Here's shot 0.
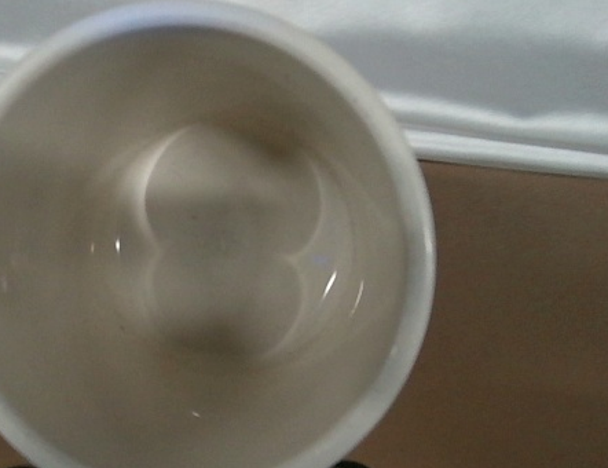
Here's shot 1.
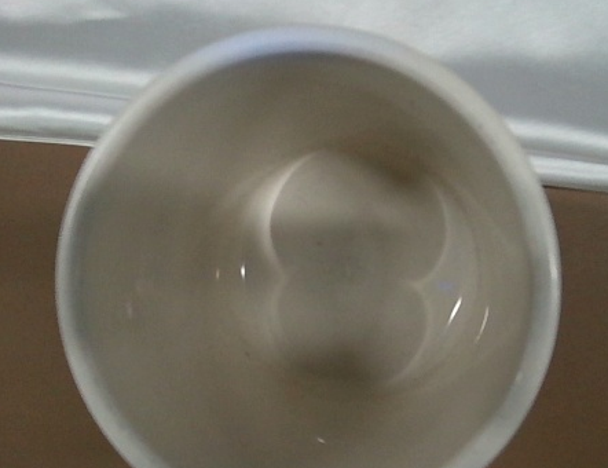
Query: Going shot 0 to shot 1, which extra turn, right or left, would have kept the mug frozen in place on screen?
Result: right
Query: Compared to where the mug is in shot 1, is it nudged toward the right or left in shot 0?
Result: left
